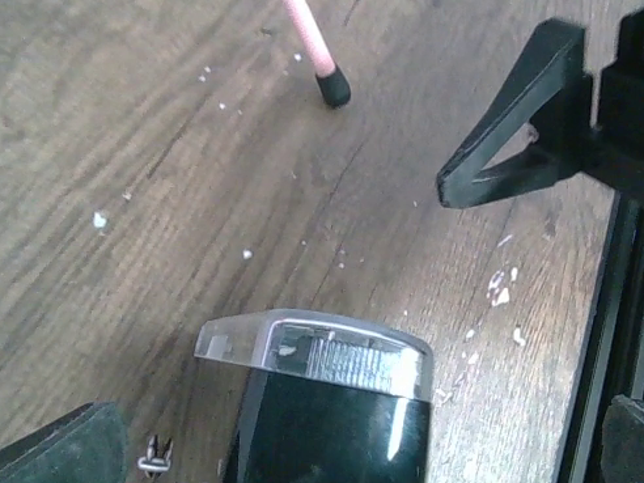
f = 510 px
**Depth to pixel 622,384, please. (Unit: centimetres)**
32.8 centimetres

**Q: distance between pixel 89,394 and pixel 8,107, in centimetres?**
17.8 centimetres

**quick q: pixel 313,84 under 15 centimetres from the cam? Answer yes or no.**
No

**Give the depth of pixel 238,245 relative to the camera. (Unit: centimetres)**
31.4 centimetres

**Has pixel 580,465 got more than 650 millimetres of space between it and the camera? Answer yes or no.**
No

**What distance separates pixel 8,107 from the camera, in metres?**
0.318 metres

